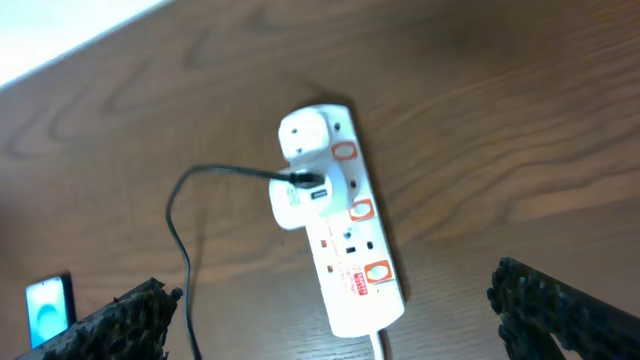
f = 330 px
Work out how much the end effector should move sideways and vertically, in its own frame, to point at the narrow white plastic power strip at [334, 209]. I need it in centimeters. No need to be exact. The sideways and vertical offset from the gripper's axis to the narrow white plastic power strip at [334, 209] is 1 cm right and 6 cm down.
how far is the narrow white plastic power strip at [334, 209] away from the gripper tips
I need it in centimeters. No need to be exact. The straight-line distance between the gripper tips and the narrow white plastic power strip at [334, 209] is 16 cm.
